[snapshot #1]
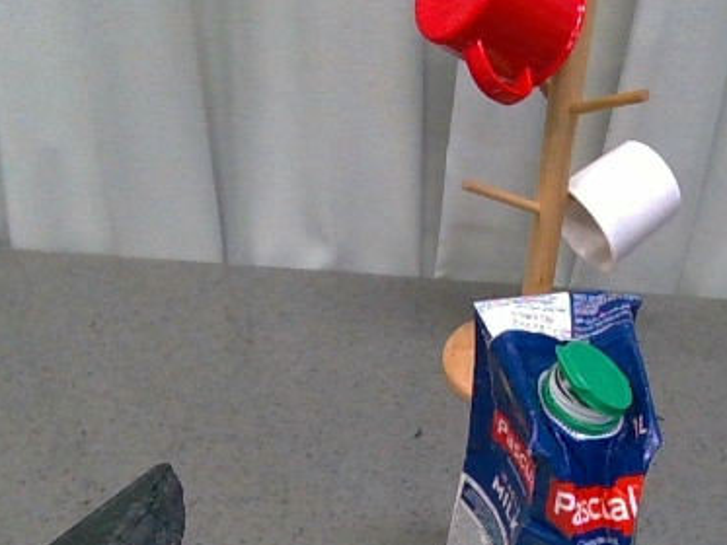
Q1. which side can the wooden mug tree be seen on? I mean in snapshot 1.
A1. right

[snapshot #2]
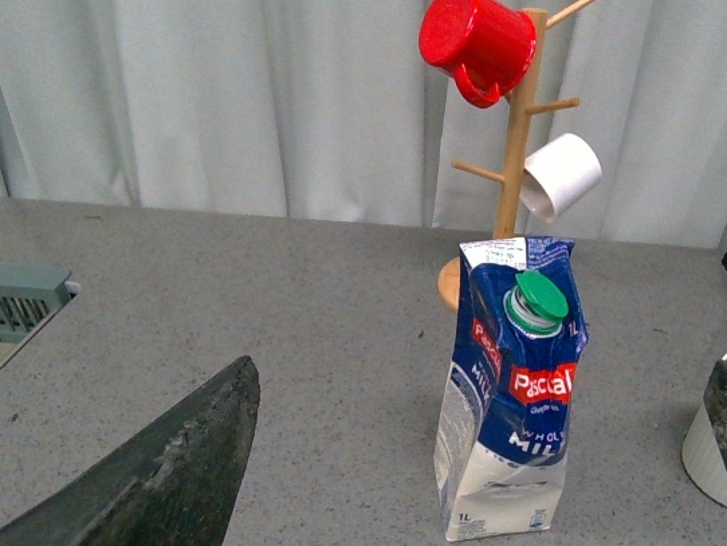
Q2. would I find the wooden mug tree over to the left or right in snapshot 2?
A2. right

